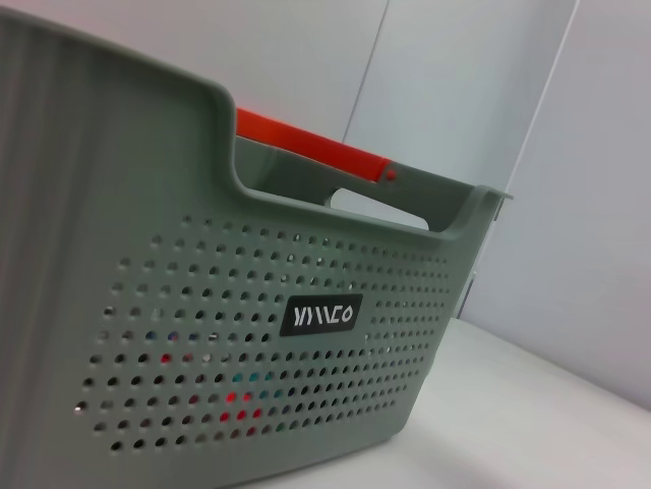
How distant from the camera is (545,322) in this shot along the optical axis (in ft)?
2.928

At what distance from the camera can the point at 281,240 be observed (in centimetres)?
28.3

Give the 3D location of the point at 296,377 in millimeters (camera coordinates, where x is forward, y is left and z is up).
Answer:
(327, 12, -68)

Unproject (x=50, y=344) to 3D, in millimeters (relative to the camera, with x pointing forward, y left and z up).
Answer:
(228, 98, -35)

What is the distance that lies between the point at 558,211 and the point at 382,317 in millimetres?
612

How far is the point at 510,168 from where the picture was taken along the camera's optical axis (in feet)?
3.026

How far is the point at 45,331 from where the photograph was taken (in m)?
0.225

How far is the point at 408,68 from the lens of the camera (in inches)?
26.97

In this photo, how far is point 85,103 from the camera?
0.206 m

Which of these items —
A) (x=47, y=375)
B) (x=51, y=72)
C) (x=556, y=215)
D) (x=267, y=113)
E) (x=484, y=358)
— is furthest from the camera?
(x=556, y=215)

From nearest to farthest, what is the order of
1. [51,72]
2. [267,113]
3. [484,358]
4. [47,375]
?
[51,72]
[47,375]
[267,113]
[484,358]

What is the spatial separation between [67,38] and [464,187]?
334 mm

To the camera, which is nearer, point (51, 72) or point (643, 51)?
point (51, 72)

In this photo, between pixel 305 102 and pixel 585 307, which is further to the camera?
pixel 585 307

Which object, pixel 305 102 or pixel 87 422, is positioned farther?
pixel 305 102

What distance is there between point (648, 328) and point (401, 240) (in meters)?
0.608

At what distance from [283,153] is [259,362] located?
0.309 metres

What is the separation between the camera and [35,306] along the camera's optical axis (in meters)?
0.221

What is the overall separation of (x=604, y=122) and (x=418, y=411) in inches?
21.39

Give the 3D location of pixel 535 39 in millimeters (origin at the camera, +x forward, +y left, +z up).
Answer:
(840, -291, 281)

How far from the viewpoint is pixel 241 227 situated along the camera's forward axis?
0.264 meters

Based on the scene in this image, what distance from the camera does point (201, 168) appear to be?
0.241 metres

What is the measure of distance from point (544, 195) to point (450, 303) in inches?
21.34
